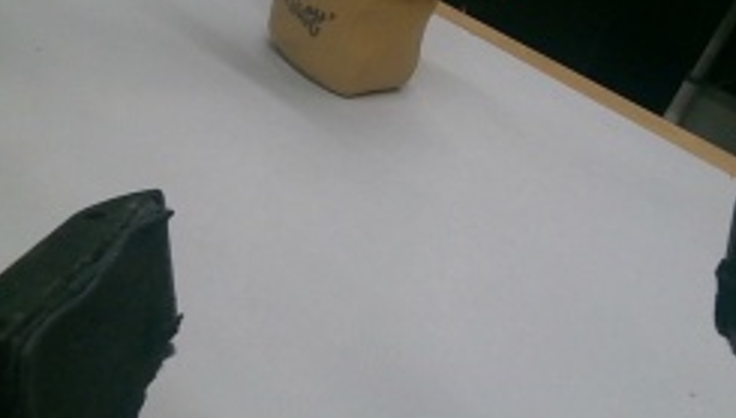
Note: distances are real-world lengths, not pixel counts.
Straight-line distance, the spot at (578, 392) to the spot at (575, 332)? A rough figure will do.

1 in

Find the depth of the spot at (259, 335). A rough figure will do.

8 in

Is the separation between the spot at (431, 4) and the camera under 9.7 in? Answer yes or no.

no

